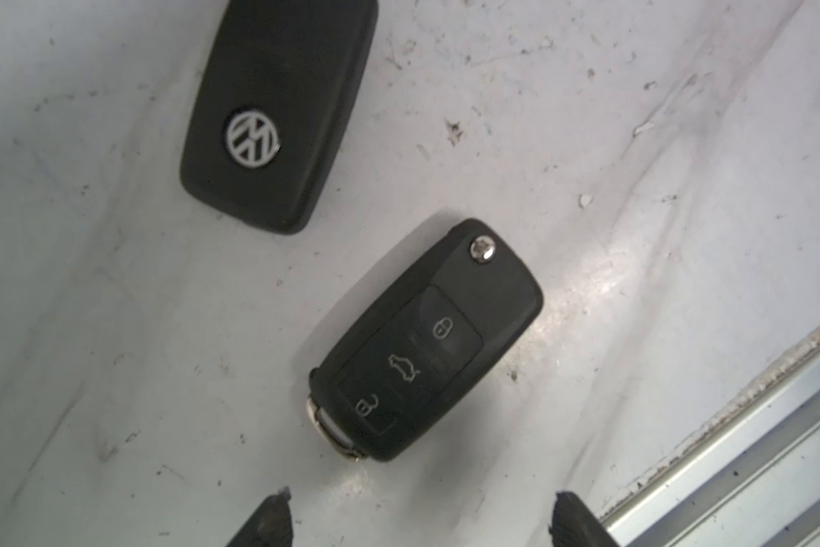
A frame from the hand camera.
Operator here: in the gripper camera, should I jog up or down to aim at the marble?
Up.

Give me the depth of the round logo. [cm] Roughly is fine.
The depth is 9 centimeters.

In the gripper's own coordinates, how far up or down is the round logo from its approach axis, in cm? Roughly is fine.
Around 7 centimeters up, I think.

From the tips of the fingers, how far forward along the approach axis is the marble, in cm? Roughly is fine.
Roughly 6 centimeters ahead of the tips.

For the marble, what's the left/right correction for the gripper, in cm? Roughly is fine.
It comes to 8 centimeters to the right.

What translation, sideways and vertical only, points the jaws at the black car key at (x=445, y=321), in cm? Roughly is fine.
1 centimeter to the right and 3 centimeters up, roughly.

Which way is the round logo from the gripper, left or right?
I'm going with left.

